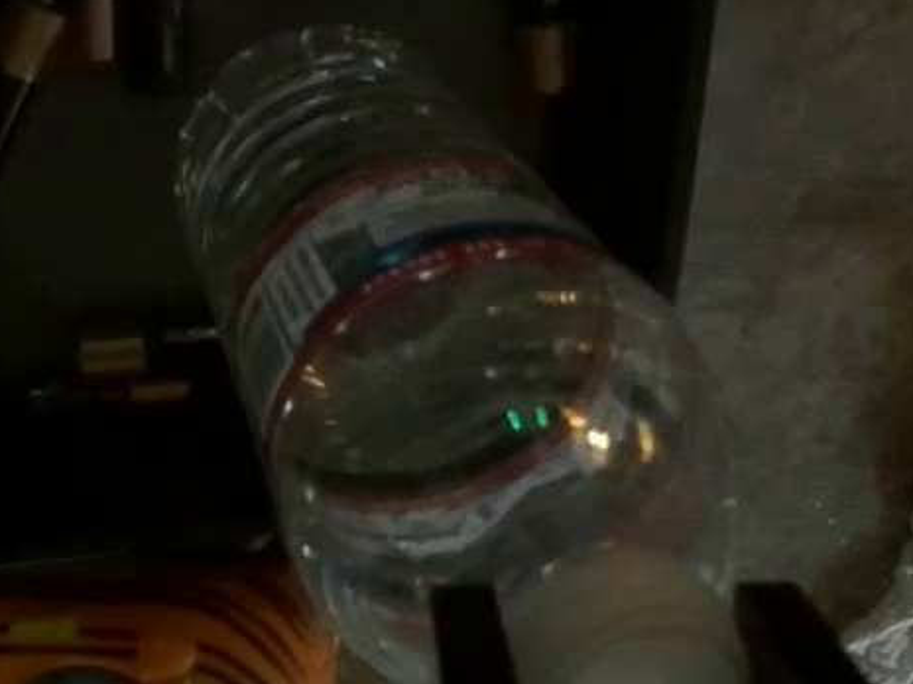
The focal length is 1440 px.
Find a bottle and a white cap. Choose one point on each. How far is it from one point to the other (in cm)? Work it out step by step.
Bottle: pixel (475, 384), depth ≈ 18.8 cm
White cap: pixel (632, 663), depth ≈ 15.8 cm
Gap across the image ≈ 3.6 cm
Depth gap = 18.8 - 15.8 = 3.0 cm
Straight-line distance = √(gap across the image² + depth gap²) = √(3.6² + 3.0²) = 4.7 cm
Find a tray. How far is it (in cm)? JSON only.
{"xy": [107, 482], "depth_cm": 33.3}
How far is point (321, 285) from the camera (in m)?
0.207
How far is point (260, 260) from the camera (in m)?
0.227
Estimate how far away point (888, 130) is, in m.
0.366
